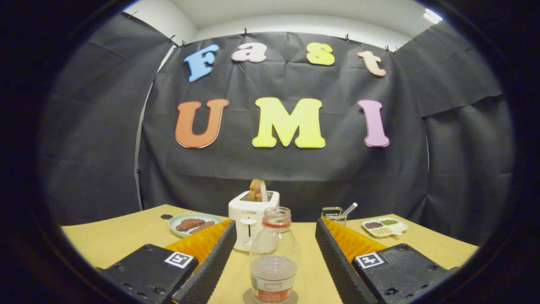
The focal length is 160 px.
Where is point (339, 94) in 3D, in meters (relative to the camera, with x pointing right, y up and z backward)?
(0.358, 0.349, -0.746)

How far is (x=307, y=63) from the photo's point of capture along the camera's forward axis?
79.4 cm

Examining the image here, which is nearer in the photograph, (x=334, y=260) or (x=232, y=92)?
(x=334, y=260)

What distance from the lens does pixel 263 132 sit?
2.420 ft

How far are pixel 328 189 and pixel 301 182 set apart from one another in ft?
0.42

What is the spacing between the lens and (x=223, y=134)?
2.479 ft

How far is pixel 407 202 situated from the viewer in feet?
1.99

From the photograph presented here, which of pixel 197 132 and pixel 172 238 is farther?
pixel 197 132

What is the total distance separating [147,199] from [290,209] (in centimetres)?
83.8

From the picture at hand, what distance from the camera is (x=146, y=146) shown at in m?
0.78

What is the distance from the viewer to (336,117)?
72.3 cm

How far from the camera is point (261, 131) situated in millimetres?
740

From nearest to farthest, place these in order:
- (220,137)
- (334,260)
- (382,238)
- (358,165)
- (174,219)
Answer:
1. (334,260)
2. (382,238)
3. (174,219)
4. (358,165)
5. (220,137)

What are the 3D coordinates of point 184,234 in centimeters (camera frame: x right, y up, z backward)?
(-25.6, -27.2, -37.0)

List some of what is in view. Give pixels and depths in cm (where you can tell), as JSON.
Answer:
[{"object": "divided snack tray", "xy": [384, 227], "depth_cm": 40.3}, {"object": "white toaster", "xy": [250, 219], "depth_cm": 34.5}, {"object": "clear plastic bottle", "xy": [273, 257]}, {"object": "small glass cup", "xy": [334, 215]}, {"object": "wooden table", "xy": [112, 243]}]

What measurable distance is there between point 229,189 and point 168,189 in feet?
1.23

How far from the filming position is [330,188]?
66.3 cm

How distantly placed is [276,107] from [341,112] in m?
0.32
